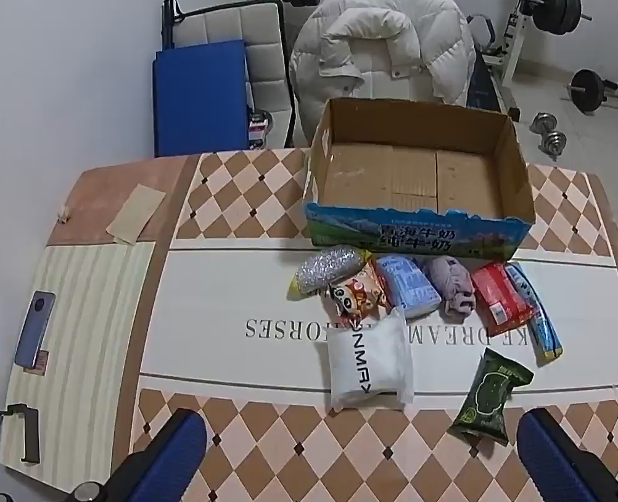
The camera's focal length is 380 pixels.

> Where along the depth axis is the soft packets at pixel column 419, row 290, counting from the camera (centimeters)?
50.6 cm
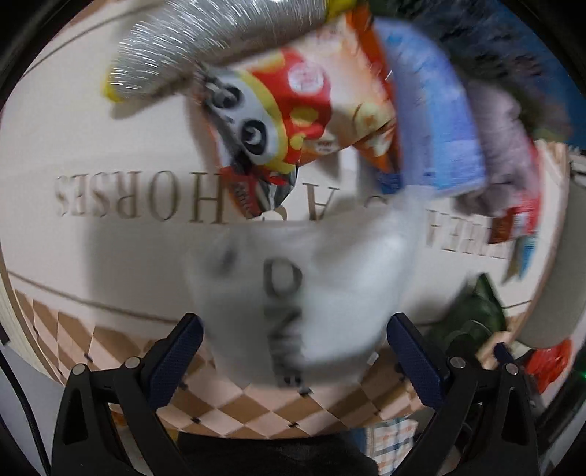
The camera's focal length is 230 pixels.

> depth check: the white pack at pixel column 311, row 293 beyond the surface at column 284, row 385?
No
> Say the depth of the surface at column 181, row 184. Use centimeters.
10.1 cm
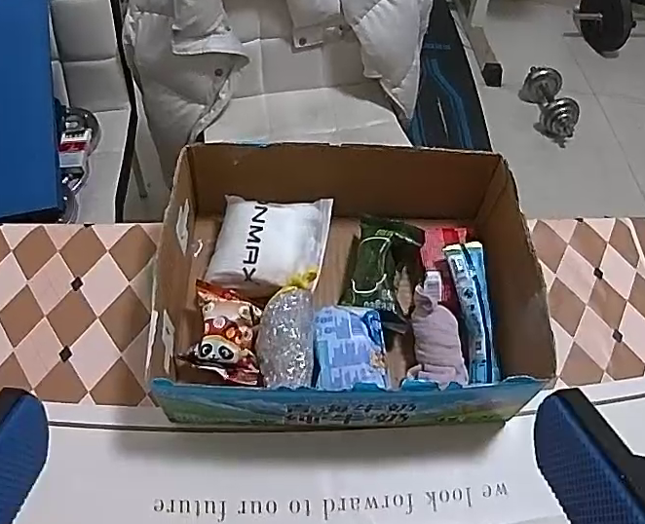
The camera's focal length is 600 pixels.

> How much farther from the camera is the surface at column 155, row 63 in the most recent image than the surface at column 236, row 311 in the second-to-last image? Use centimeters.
99.5 cm
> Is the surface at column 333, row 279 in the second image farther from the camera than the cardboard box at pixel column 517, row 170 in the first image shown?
No
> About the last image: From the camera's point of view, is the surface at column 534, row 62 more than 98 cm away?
Yes
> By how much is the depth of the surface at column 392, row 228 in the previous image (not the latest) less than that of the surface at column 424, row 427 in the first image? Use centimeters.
34.3 cm
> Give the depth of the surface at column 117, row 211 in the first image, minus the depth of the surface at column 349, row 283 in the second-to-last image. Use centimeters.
60.4 cm
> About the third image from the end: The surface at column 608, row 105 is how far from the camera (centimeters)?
191.6 cm
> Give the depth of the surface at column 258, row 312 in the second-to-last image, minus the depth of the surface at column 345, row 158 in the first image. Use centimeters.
-59.3 cm
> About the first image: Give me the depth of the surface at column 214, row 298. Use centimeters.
56.4 cm
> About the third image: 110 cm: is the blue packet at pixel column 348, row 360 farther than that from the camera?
No
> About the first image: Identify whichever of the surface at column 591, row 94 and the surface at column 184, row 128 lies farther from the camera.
The surface at column 591, row 94
